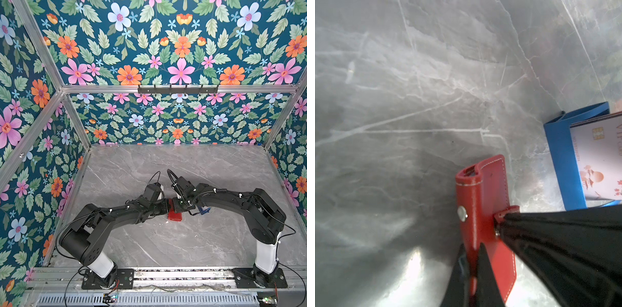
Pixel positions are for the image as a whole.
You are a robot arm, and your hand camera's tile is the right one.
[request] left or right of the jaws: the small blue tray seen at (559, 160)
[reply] Right, that's it.
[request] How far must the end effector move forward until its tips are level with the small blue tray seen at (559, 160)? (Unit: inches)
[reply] Roughly 4.0 inches.
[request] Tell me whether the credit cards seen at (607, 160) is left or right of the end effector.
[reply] Right, judging by the image.
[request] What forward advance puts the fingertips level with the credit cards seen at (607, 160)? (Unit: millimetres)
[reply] Estimated 90 millimetres.
